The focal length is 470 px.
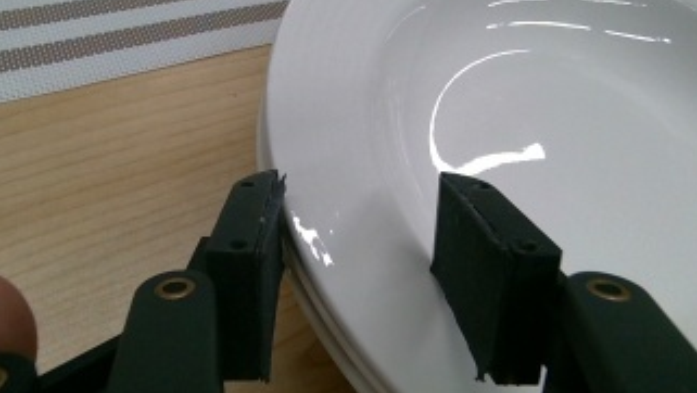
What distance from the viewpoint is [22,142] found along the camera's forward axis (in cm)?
14.8

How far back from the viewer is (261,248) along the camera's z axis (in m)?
0.07

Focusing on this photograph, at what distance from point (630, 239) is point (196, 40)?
0.18 m

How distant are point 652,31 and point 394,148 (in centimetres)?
12.1

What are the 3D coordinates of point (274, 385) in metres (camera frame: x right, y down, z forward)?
(-0.020, 0.052, 0.129)

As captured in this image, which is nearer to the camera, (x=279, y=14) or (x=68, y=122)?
(x=68, y=122)

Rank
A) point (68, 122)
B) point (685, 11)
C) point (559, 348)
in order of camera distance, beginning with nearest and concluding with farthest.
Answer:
point (559, 348) → point (68, 122) → point (685, 11)

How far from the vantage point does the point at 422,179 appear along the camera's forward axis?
0.491 ft

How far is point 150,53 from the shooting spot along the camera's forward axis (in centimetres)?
18.0

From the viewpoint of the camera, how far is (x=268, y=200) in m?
0.09

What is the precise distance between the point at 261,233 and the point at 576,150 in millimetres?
140

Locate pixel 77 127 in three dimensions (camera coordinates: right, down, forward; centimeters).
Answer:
(-9.4, -2.4, 15.6)

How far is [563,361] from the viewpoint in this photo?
68mm

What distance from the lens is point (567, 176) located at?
170mm

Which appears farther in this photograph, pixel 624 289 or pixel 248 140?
pixel 248 140

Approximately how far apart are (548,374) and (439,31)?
0.13 m

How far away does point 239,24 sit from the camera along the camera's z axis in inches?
7.84

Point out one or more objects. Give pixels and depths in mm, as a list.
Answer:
- top plate (554, 87): 183 mm
